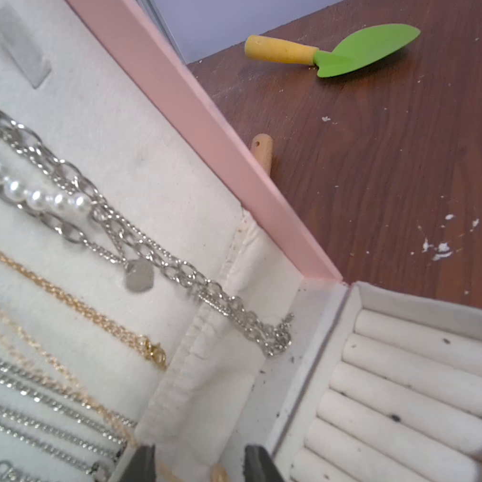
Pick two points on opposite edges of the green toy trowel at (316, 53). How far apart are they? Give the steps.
Actual size: about 16.7 cm
Edge pixels: (257, 59), (402, 46)
Size in the image = sqrt((402 - 257)^2 + (59 - 46)^2) = 146 px
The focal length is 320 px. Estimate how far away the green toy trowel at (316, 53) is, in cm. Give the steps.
Depth = focal length * actual size / size in the image = 320 * 16.7 / 146 = 36.6 cm
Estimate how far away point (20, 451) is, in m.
0.126
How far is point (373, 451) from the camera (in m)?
0.164
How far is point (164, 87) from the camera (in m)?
0.126
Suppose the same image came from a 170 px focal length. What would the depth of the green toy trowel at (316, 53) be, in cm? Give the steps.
Depth = focal length * actual size / size in the image = 170 * 16.7 / 146 = 19.4 cm
